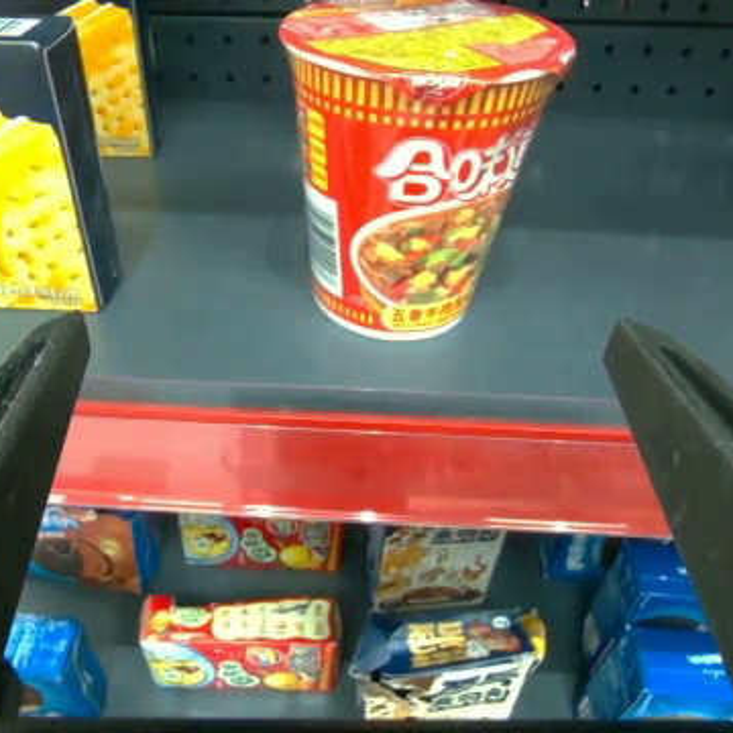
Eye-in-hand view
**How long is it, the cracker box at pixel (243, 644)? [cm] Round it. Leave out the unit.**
15

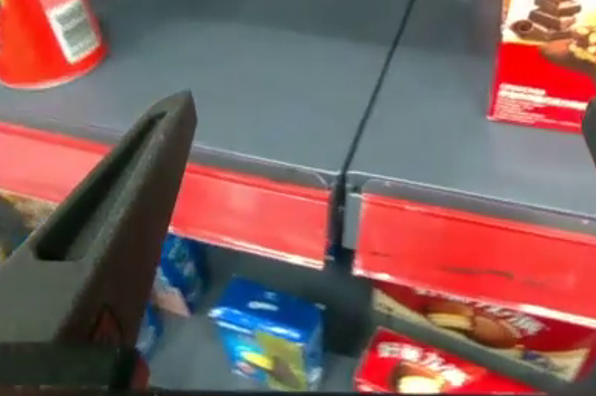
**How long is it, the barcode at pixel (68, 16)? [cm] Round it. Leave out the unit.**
3

